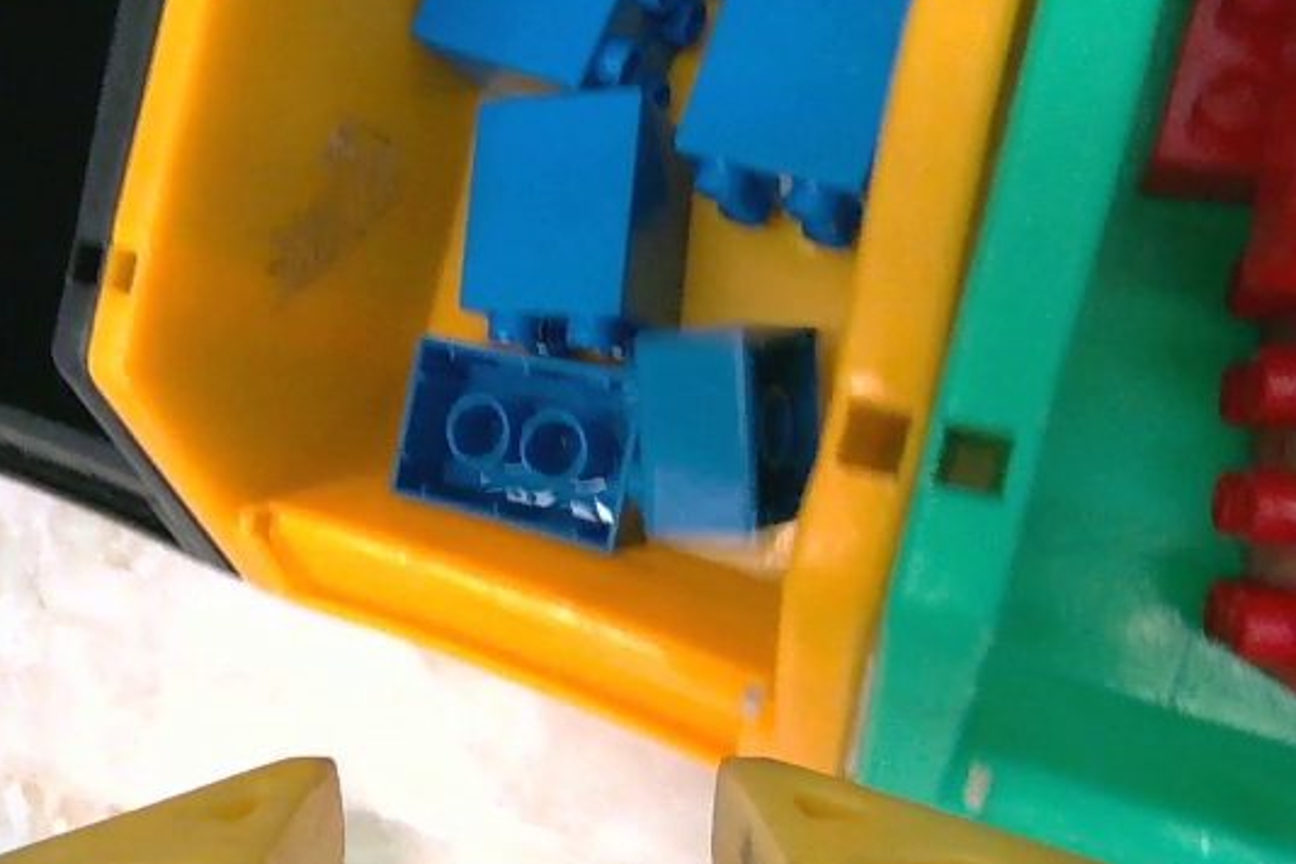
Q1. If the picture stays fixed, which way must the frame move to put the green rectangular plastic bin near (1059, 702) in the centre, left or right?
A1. Right.

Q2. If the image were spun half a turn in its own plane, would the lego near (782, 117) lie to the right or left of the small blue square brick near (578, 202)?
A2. Left.

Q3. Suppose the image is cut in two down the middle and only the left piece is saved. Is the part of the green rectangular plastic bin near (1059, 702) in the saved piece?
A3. No.

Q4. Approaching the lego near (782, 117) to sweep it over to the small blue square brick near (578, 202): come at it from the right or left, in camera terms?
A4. Right.

